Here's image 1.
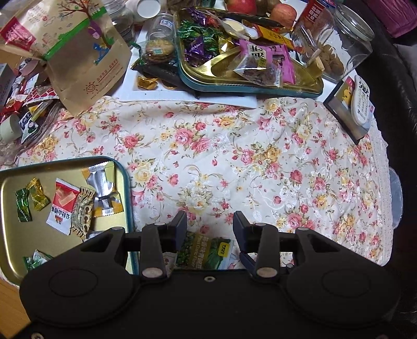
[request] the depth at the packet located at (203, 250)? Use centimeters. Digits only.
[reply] 23.8
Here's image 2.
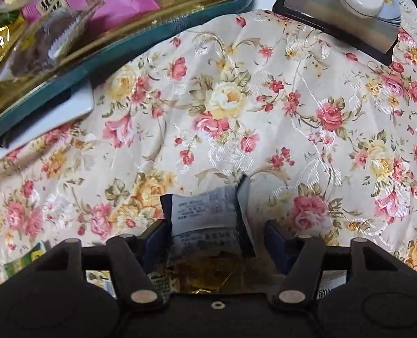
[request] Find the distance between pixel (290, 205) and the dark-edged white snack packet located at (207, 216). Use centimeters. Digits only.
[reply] 6.3
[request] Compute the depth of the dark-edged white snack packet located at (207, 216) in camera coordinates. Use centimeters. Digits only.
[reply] 13.2
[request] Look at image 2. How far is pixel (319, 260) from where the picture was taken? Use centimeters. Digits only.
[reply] 7.4
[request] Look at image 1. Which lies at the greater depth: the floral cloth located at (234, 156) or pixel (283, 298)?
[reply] floral cloth located at (234, 156)
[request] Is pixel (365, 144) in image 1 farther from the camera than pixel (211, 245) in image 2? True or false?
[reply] true
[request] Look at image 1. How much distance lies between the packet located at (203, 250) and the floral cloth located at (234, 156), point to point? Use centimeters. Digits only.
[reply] 14.2
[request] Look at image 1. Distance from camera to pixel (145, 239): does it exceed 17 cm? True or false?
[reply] false
